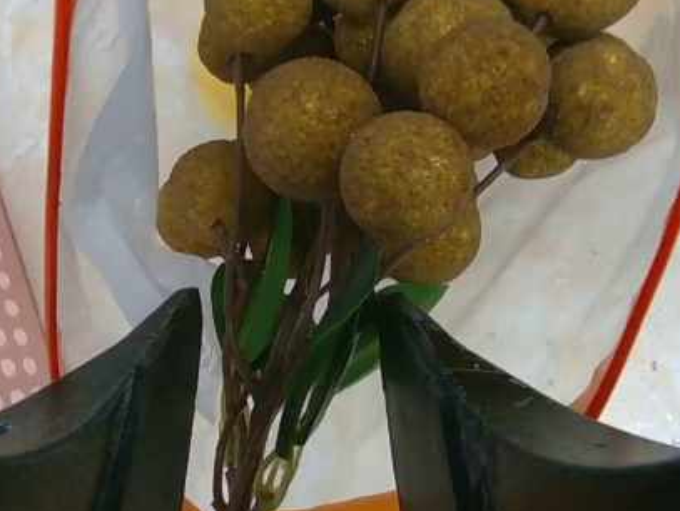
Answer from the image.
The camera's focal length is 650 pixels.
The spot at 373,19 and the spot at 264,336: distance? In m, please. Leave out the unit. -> 0.070
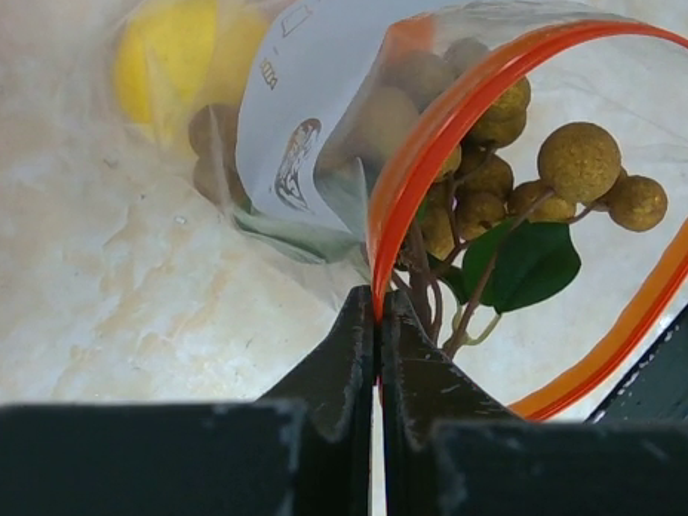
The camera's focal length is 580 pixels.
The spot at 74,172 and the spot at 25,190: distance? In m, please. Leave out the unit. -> 0.025
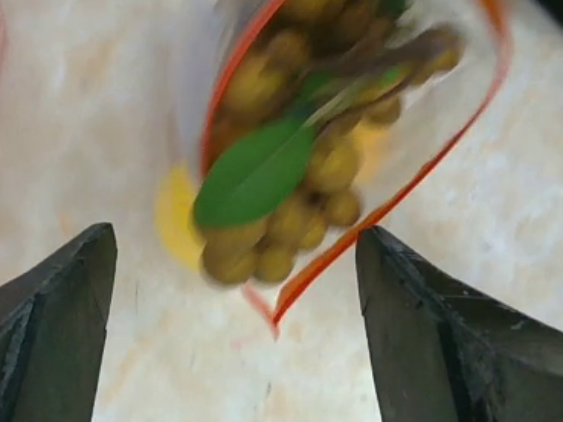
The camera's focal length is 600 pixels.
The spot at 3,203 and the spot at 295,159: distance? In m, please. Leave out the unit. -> 0.275
